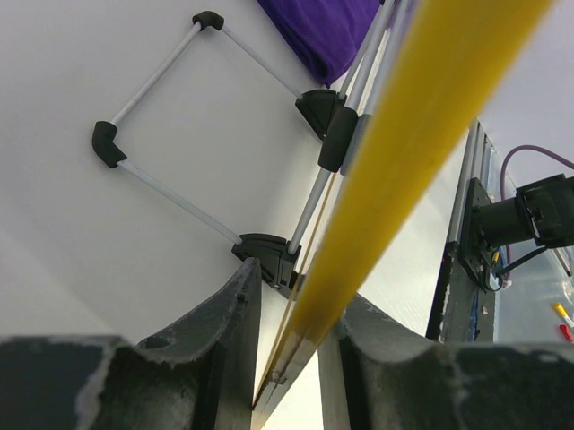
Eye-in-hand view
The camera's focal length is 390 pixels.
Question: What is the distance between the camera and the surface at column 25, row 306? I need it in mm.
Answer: 166 mm

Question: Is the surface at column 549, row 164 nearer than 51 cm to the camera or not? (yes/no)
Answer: no

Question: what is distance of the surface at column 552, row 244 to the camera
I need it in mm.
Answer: 483 mm

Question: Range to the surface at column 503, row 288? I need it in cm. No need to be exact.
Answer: 57 cm

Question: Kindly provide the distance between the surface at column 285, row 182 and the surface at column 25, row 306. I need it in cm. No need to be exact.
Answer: 19 cm

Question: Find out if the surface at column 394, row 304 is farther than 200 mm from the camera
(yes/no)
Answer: yes

